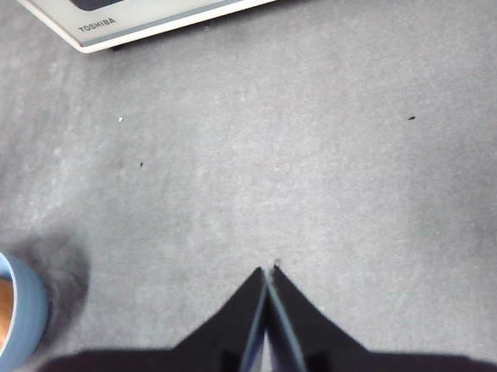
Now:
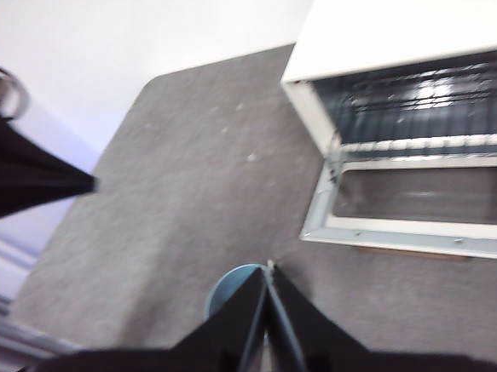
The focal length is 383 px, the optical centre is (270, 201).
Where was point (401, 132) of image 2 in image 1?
out of view
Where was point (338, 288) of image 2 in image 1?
[124, 245]
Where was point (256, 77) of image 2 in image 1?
out of view
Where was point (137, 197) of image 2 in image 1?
out of view
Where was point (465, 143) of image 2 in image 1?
out of view
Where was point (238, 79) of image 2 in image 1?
out of view
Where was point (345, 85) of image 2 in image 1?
out of view
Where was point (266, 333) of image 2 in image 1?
on the gripper
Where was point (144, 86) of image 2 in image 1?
out of view
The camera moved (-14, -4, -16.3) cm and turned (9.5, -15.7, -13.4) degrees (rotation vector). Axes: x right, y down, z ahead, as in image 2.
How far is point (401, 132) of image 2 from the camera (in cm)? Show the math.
In image 1: out of view, so can't triangulate
Depth ≈ 58.4 cm
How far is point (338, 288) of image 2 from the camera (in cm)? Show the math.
In image 1: (124, 245)
Lens distortion: small
Corrected for the turn = (124, 245) rotated by (-9.5, 15.7, 13.4) degrees = (219, 284)
Shift in x = 219 − 338 = -119 px
Pixels from centre = 219 − 270 = -51 px
Depth = (focal length × move right − pixels from centre × move ahead) / shift = (383 × (-14) − (-51) × (-16.3)) / (-119) = (-5362 − 831.3) / (-119) = -6193.3 / (-119) = 52.0 cm
